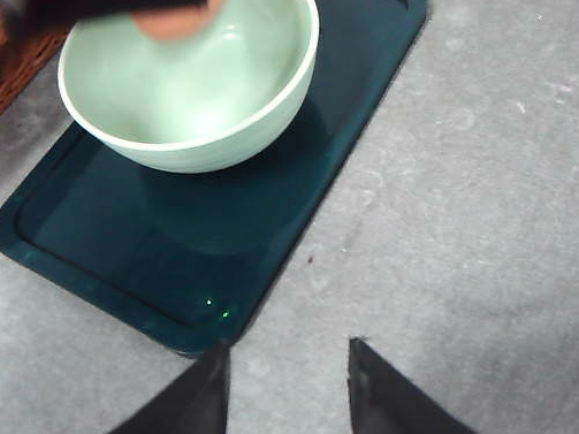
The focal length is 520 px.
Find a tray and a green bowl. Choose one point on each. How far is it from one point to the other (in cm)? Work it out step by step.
Tray: at (254, 234), depth ≈ 27.2 cm
Green bowl: at (203, 96), depth ≈ 31.1 cm
Offset across the image ≈ 8.9 cm
Depth offset = 31.1 − 27.2 = 3.9 cm
Distance = √(offset across the image² + depth offset²) = √(8.9² + 3.9²) = 9.7 cm
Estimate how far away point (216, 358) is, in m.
0.113
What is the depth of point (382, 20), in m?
0.325
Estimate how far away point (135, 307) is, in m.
0.260
